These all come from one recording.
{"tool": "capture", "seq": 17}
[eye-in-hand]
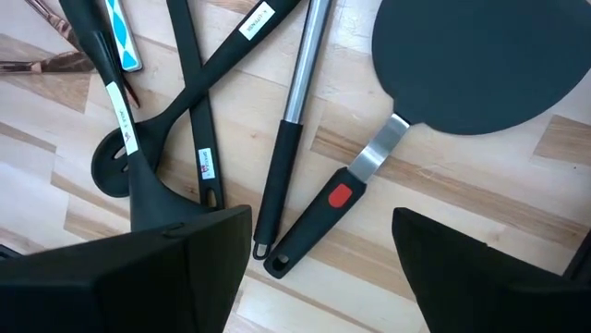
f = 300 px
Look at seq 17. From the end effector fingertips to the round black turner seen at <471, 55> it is 18 cm.
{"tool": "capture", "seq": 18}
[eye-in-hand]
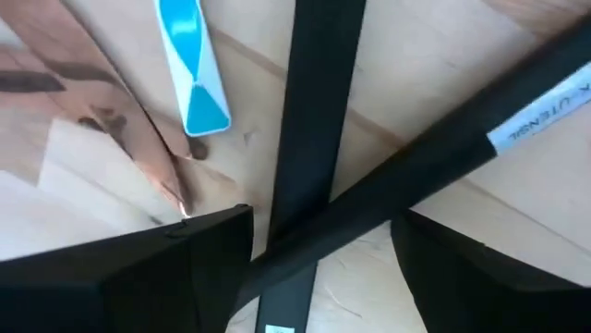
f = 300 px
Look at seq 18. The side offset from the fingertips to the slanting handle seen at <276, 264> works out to 2 cm to the left.
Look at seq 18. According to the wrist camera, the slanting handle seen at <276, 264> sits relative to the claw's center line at 1 cm down.
